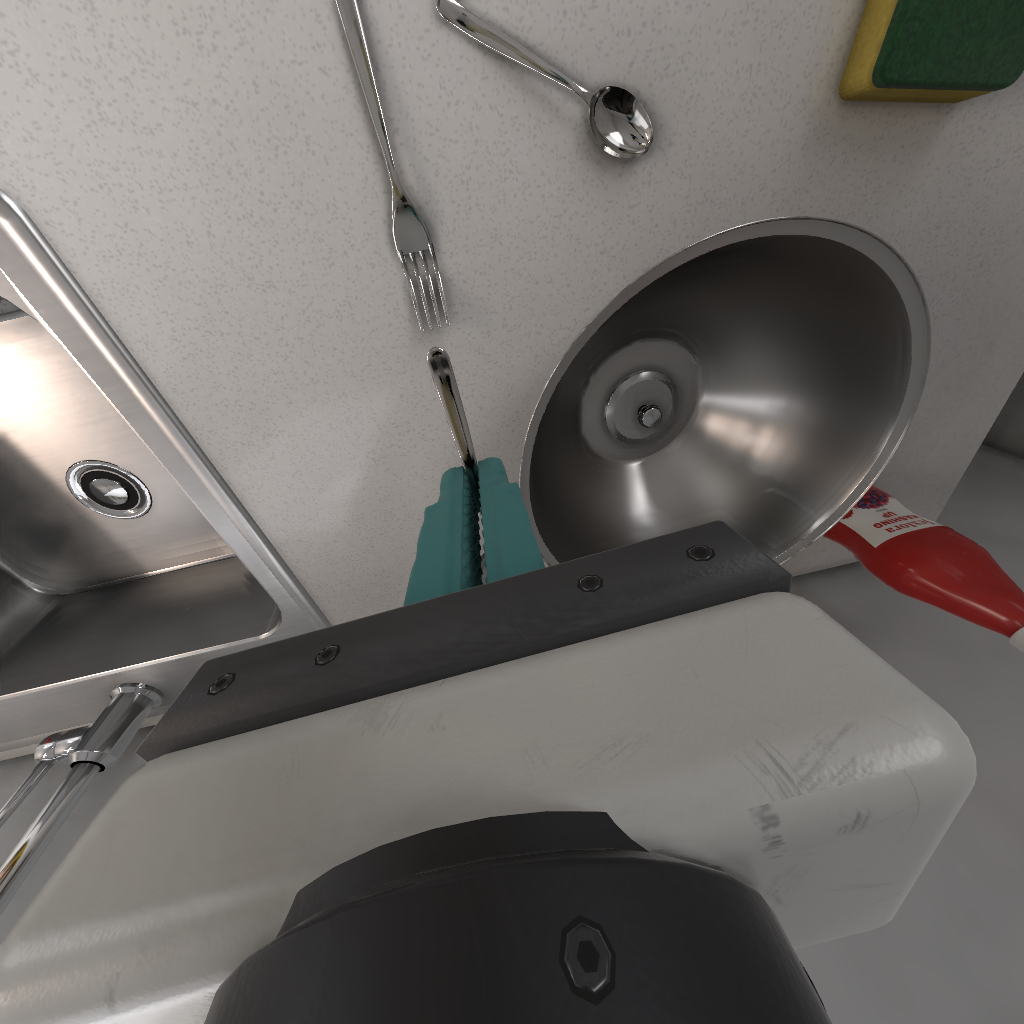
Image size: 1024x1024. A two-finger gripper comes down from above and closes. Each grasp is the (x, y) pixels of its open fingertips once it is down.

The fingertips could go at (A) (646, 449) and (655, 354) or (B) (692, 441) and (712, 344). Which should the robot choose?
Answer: A

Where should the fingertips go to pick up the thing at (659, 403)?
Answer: [[607, 447], [676, 366]]

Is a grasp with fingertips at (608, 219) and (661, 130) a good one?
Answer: No

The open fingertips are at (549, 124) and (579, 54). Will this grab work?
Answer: Yes

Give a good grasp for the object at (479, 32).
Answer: [[555, 121], [579, 61]]

